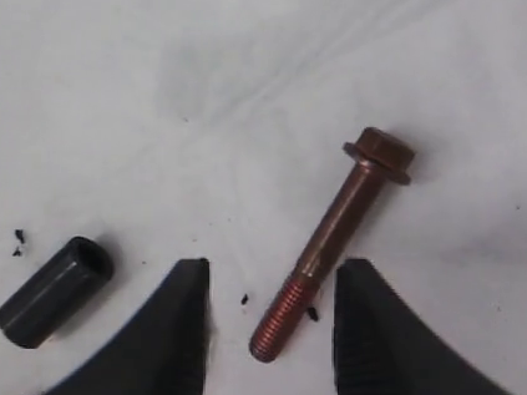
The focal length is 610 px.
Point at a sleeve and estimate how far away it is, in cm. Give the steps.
Location: (55, 290)
Edge pixels: (36, 273), (74, 313)
Size in the image = sqrt((74 - 36)^2 + (313 - 273)^2) = 55 px
Real size ≈ 1.6 cm
Depth = focal length * real size / size in the image = 610 * 1.6 / 55 = 17.7 cm
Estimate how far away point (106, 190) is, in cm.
19.2
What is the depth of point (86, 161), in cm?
19.5
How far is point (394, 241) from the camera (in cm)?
16.9
